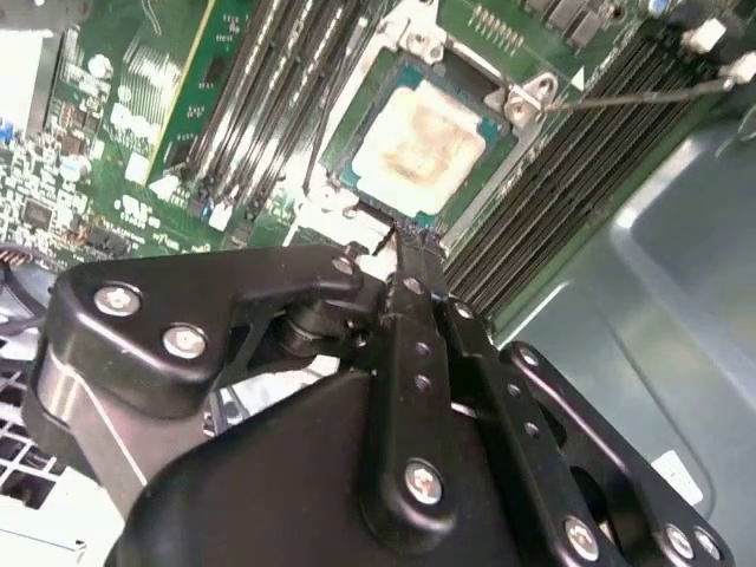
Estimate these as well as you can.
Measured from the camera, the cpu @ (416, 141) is 0.183 m away.
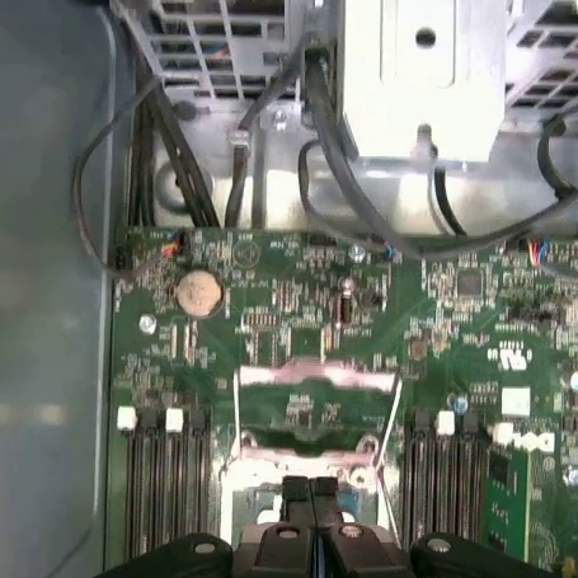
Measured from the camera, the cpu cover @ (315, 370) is 0.226 m away.
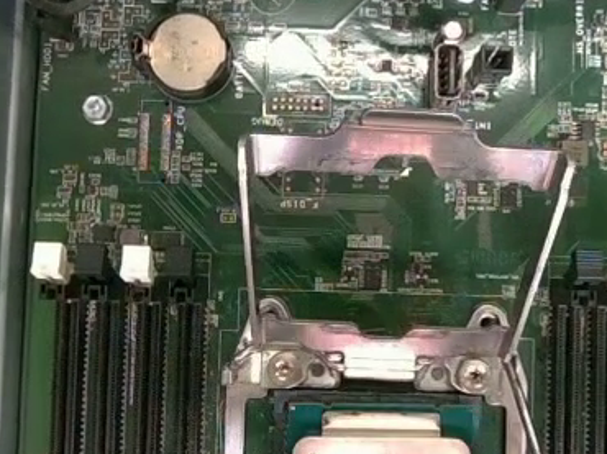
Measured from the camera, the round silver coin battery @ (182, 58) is 0.163 m away.
